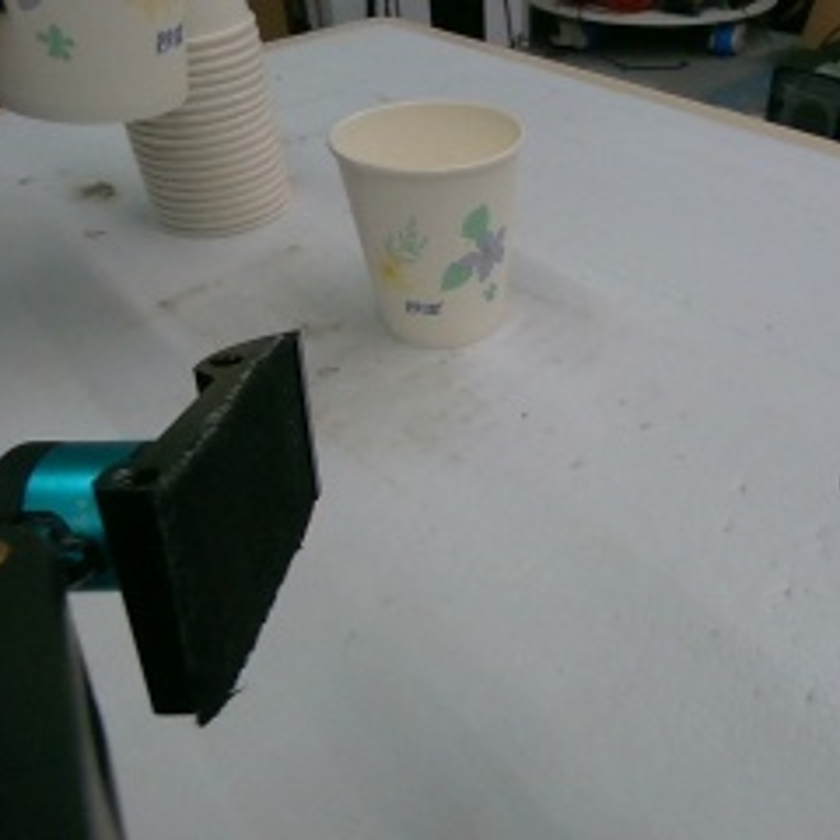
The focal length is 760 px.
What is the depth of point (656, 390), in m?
0.293
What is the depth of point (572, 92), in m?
0.550
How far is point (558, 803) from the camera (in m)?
0.179
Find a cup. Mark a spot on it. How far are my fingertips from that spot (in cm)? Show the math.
Where the fingertips would meet: pixel (581, 463), depth ~ 11.2 cm
Cup: pixel (446, 169), depth ~ 25.7 cm
Ahead = object depth - fingertip depth = 25.7 - 11.2 = 14.5 cm
Right of the fingertips ~ -3.4 cm
Down from the fingertips ~ -9.1 cm
Distance = sqrt(ahead**2 + right**2 + down**2) = sqrt(14.5**2 + (-3.4)**2 + (-9.1)**2) = 17.5 cm
